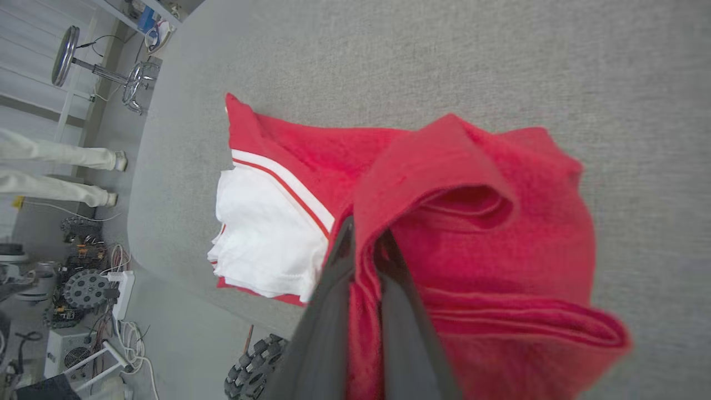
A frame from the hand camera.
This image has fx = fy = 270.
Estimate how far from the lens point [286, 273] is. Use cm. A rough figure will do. 21 centimeters.
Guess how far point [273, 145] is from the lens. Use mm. 233 millimeters.
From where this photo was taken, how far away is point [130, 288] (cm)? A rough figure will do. 135 centimeters.
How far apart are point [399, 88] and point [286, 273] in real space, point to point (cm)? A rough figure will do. 16 centimeters.
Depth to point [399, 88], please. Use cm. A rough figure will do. 19 centimeters.
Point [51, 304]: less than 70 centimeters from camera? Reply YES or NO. NO.
